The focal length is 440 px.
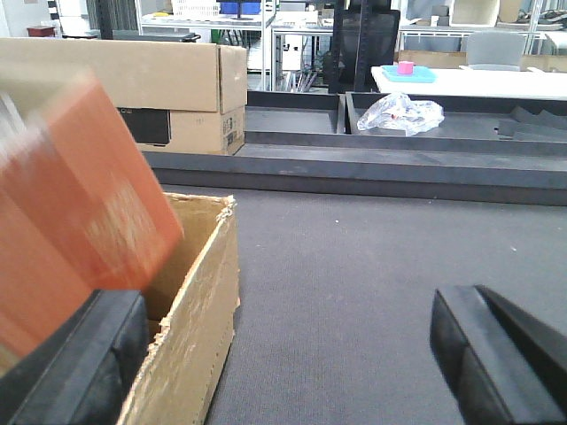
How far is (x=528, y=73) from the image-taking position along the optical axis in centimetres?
226.4

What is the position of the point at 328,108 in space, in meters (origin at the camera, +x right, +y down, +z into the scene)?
(0.187, -0.369, 1.782)

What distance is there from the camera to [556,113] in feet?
5.83

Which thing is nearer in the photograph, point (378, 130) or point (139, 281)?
point (139, 281)

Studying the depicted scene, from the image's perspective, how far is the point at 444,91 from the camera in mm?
1904

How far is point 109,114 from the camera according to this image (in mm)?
334

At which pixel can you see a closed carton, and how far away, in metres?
(125,79), 0.857 metres

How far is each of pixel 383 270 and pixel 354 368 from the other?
0.21m

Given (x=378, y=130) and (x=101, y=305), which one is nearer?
(x=101, y=305)

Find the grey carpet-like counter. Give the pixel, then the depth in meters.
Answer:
[354, 266], 0.699 meters

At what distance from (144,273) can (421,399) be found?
1.084 feet

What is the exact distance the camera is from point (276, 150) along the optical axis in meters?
1.14

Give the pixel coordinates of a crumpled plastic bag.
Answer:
(400, 114)

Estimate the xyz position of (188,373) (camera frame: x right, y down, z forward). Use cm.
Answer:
(-7.6, 14.1, 35.6)

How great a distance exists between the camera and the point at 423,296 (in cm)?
63.6

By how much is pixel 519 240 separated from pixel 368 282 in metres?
0.31

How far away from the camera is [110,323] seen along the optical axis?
9.2 centimetres

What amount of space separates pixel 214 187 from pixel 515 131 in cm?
120.1

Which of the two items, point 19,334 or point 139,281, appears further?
point 139,281

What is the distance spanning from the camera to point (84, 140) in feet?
0.99
